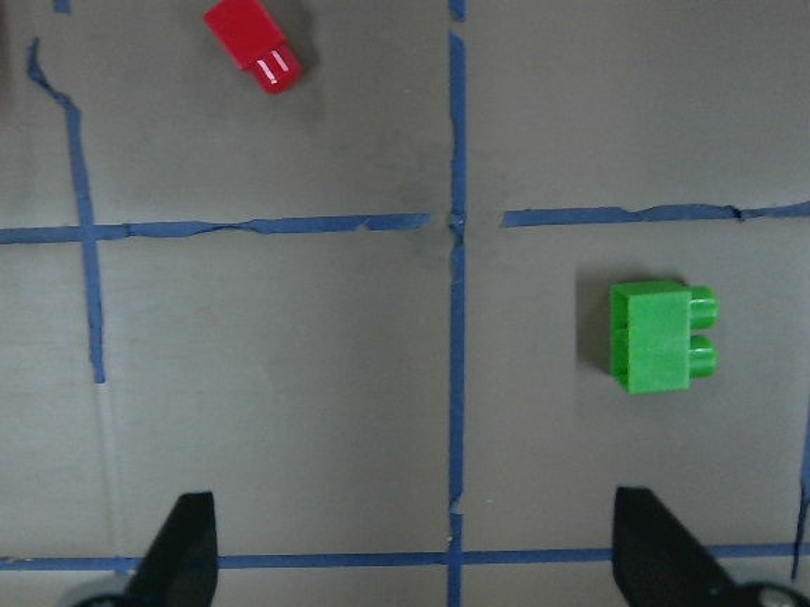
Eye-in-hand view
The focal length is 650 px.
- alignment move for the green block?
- right: 6.4 inches / up: 0.2 inches
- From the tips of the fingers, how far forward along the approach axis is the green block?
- 9.2 inches
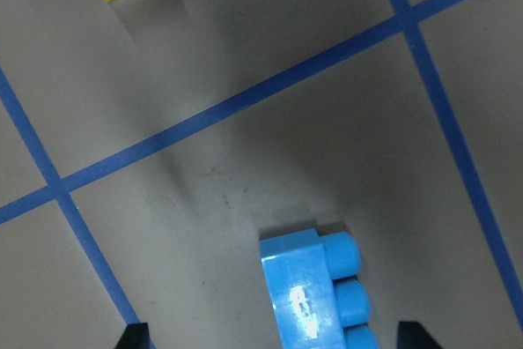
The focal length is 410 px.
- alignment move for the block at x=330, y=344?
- right: 1.5 inches / down: 1.9 inches
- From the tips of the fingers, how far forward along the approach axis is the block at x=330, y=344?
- 3.1 inches
